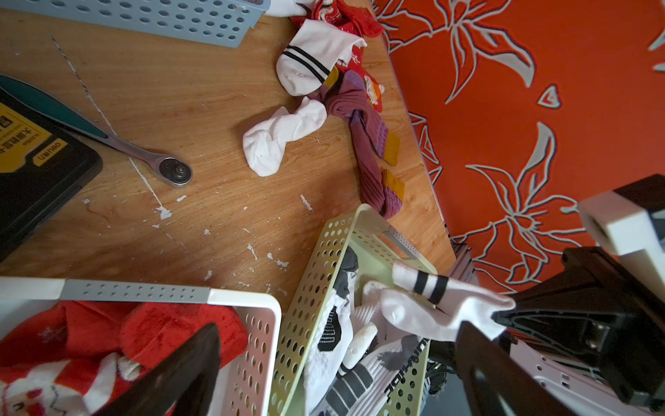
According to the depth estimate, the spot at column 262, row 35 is three hundred fifty-five millimetres from the camera.
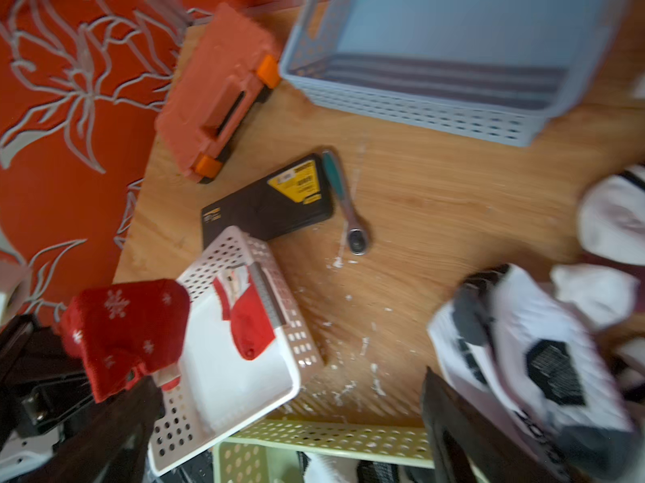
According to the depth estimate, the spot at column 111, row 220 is six hundred thirty-eight millimetres from the camera.
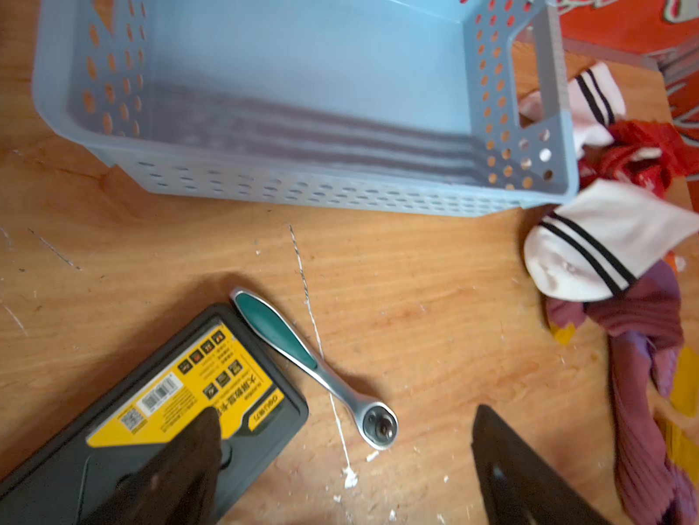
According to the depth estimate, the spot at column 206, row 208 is one hundred ninety-six millimetres from the camera.
